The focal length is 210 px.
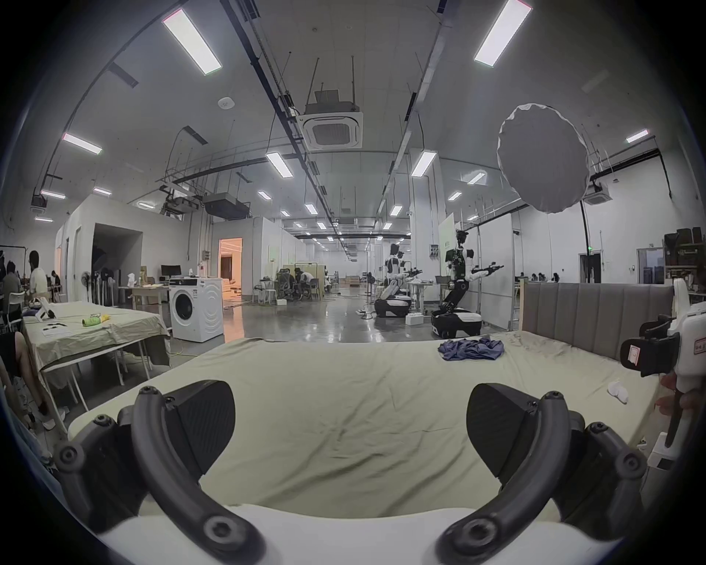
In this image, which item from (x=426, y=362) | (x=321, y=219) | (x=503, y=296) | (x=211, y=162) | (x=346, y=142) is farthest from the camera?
(x=321, y=219)

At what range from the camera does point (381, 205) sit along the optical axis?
25.998 ft

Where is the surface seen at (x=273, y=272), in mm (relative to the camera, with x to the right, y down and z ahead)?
(-2918, -406, 7360)

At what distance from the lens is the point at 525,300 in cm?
114.7

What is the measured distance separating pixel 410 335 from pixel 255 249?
245.01 inches

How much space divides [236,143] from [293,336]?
615.3 centimetres

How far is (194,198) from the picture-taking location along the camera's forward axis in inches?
216.98

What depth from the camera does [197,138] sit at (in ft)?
13.895

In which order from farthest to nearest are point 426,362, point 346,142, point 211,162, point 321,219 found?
point 321,219, point 211,162, point 346,142, point 426,362

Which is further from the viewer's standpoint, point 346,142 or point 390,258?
point 390,258

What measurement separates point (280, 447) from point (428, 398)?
44.2 centimetres

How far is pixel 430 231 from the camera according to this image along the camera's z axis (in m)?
6.201

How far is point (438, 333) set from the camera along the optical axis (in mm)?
2730

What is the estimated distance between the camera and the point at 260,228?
6.866m

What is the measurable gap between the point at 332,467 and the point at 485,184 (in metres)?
9.649

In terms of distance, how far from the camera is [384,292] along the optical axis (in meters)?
4.414

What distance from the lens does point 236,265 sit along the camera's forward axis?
23.029ft

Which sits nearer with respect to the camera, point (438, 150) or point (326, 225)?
point (438, 150)

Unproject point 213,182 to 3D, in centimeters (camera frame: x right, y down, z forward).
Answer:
(-520.2, -376.0, 611.6)

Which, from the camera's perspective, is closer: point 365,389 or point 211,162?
point 365,389

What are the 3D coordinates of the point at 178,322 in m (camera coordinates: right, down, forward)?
(-2.299, 0.516, 2.108)

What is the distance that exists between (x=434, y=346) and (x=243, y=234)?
762.1 cm

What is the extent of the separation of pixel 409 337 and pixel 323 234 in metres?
6.059
